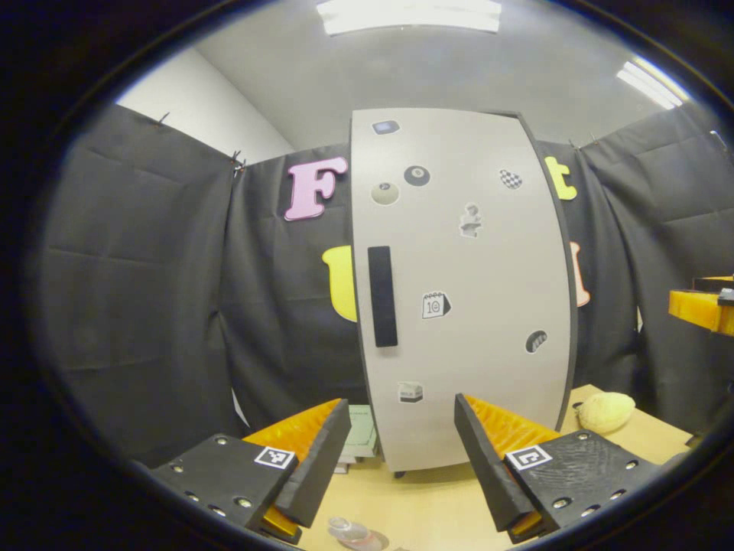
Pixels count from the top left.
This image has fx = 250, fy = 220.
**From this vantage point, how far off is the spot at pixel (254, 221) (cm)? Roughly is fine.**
I'd estimate 102 centimeters.

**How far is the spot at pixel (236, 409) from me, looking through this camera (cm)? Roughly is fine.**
The depth is 88 centimeters.

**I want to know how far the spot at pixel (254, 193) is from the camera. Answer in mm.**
It's roughly 1061 millimeters from the lens.

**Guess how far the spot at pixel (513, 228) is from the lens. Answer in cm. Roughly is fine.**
About 30 centimeters.

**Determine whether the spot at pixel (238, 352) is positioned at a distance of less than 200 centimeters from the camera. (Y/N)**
Y

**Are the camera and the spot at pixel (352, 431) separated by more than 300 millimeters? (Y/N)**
Y

